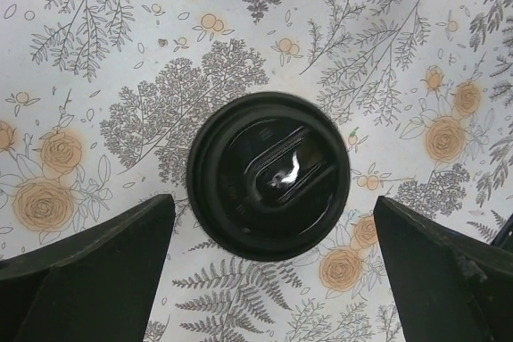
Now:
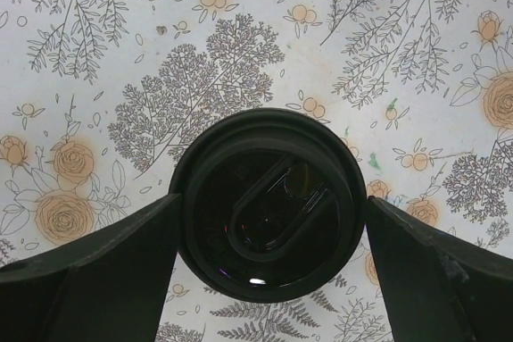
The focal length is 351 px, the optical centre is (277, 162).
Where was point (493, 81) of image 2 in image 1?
[434, 122]
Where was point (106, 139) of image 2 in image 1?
[97, 134]
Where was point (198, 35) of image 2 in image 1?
[195, 51]
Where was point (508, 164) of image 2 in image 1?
[441, 191]
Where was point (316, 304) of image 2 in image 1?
[273, 302]
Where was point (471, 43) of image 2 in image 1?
[420, 89]
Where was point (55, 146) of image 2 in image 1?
[45, 136]
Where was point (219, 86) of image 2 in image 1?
[208, 98]
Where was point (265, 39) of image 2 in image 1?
[253, 63]
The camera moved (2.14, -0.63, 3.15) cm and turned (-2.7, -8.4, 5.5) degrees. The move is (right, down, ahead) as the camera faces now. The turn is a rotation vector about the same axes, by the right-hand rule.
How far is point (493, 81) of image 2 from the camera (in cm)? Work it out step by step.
Same point in image 1: (434, 122)
Lens distortion: small
With the camera's turn undone = (434, 122) rotated by (2.7, 8.4, -5.5) degrees = (496, 82)
Disparity in x = 496 - 493 = 3 px, too small to triangulate
Depth: about 25.0 cm
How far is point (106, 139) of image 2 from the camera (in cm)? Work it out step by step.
Same point in image 1: (97, 134)
Lens distortion: small
With the camera's turn undone = (97, 134) rotated by (2.7, 8.4, -5.5) degrees = (155, 134)
Disparity in x = 155 - 106 = 49 px
Pixels from centre = 155 - 277 = -122 px
Depth = (focal length * move right - pixels from centre * move ahead) / disparity = (351 * 2.14 - (-122) * 3.15) / 49 = (751.14 - (-384.3)) / 49 = 1135.44 / 49 = 23.2 cm
